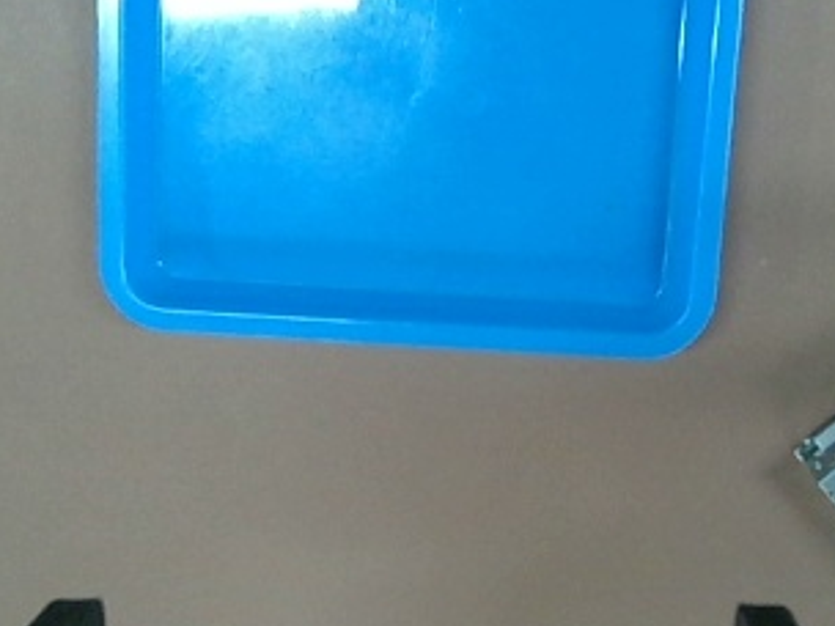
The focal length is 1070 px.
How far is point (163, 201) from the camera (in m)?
0.59
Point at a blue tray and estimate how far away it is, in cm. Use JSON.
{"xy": [418, 72], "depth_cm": 58.1}
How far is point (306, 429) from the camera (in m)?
0.62
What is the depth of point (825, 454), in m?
0.60
